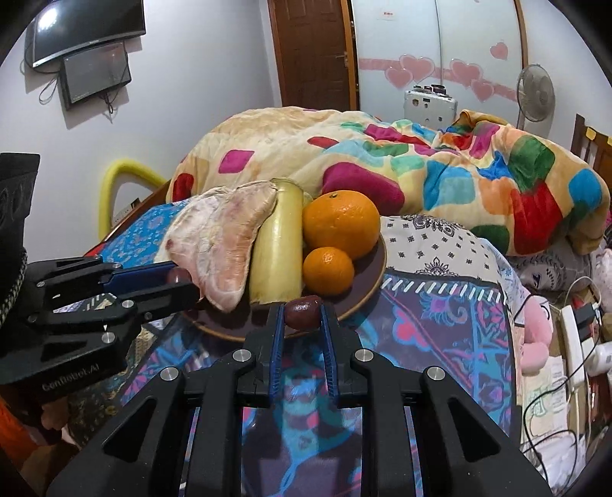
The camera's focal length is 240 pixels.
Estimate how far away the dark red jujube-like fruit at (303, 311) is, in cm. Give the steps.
Physical span ≈ 1.8 cm
Opposite edges: (303, 296), (303, 332)
Span in pixels = 332 − 296 = 36 px
Depth = focal length × physical span / span in pixels = 240 × 1.8 / 36 = 12.0 cm
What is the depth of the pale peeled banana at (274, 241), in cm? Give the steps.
Physical span ≈ 3.4 cm
Opposite edges: (255, 241), (303, 242)
Span in pixels = √((303 − 255)² + (242 − 241)²) = 48 px
Depth = focal length × physical span / span in pixels = 240 × 3.4 / 48 = 17.0 cm
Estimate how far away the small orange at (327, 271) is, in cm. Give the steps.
Physical span ≈ 3.6 cm
Opposite edges: (302, 273), (354, 270)
Span in pixels = √((354 − 302)² + (273 − 270)²) = 52 px
Depth = focal length × physical span / span in pixels = 240 × 3.6 / 52 = 16.6 cm
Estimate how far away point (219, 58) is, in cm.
137.9
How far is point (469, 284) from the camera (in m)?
0.17
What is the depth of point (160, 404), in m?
0.05
